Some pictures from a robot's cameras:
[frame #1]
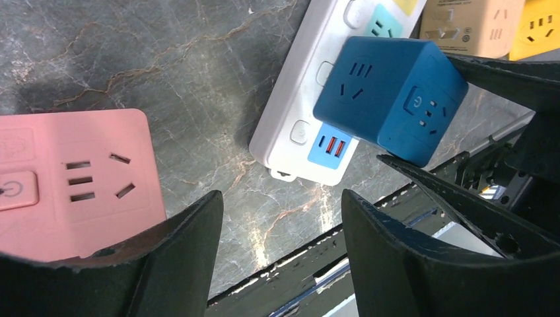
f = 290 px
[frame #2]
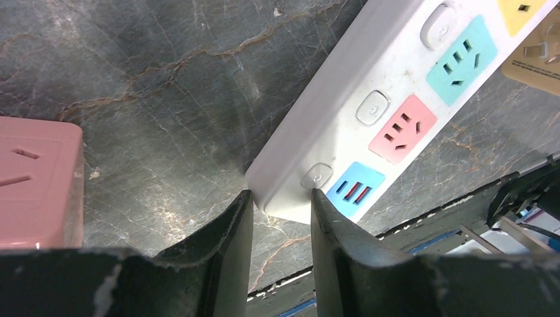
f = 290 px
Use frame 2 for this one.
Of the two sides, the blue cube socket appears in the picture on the right.
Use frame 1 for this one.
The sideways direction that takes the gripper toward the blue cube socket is right.
